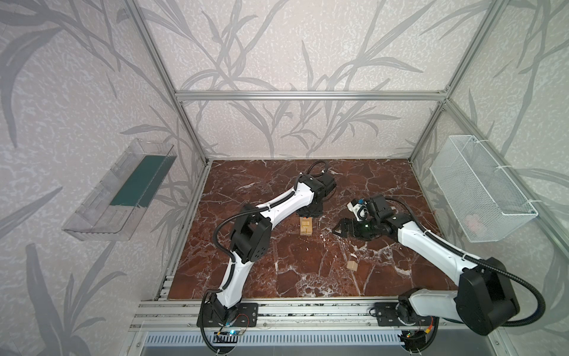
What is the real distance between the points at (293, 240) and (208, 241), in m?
0.362
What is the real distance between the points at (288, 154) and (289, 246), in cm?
55.1
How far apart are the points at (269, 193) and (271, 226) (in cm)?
57.8
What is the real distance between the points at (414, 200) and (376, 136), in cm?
38.4
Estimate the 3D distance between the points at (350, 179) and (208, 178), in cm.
75.4
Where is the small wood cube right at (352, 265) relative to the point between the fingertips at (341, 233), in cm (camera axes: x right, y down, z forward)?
4.4, 12.7, 0.7
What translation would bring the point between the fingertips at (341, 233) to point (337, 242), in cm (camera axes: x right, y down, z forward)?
0.1, 6.1, 8.4
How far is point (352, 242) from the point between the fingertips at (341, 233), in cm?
12.1
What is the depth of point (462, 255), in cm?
46.8
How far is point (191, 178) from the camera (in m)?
1.153
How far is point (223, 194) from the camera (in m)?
1.092
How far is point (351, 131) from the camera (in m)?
1.152
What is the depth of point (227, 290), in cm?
61.3
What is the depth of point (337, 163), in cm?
122.8
